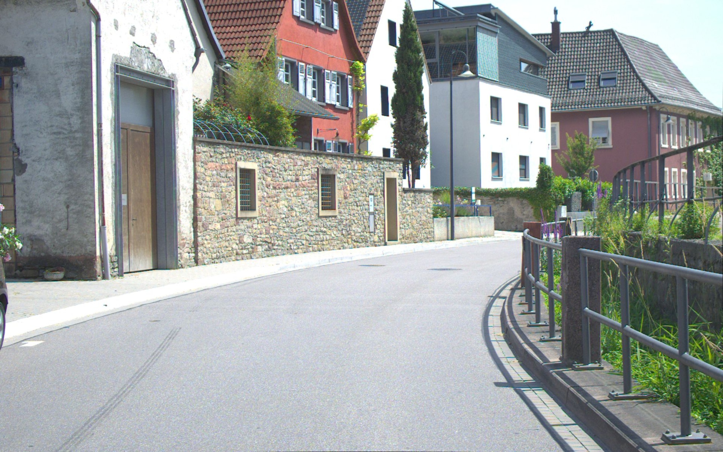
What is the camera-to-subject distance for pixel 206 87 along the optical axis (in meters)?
36.3

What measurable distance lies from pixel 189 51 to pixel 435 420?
68.5 ft

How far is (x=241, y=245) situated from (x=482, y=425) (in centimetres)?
2303

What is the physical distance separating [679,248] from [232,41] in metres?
29.5

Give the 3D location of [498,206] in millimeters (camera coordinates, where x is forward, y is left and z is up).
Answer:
(61553, -6665, 715)

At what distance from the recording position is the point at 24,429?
349 inches

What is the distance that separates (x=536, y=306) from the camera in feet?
59.7

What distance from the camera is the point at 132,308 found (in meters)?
19.4

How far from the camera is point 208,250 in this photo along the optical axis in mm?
29856

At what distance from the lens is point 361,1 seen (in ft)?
167

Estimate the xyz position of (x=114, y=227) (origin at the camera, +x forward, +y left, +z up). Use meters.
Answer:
(24.58, 4.67, -0.12)

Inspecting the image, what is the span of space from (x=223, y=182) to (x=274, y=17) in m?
11.9

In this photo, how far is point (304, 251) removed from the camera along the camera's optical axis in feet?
118

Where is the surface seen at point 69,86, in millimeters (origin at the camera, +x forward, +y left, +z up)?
(24403, 5480, 2544)

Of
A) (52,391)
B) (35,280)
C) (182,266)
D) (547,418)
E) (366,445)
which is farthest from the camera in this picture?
(182,266)

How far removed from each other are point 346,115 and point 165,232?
18090 millimetres

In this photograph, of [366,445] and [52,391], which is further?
[52,391]

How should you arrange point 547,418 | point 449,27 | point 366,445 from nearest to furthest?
point 366,445
point 547,418
point 449,27

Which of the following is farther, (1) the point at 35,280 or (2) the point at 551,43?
(2) the point at 551,43

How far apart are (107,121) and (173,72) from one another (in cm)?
400

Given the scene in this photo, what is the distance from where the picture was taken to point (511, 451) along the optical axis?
8125 millimetres

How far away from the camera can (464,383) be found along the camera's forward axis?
1123cm

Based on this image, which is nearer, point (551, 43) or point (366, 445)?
point (366, 445)
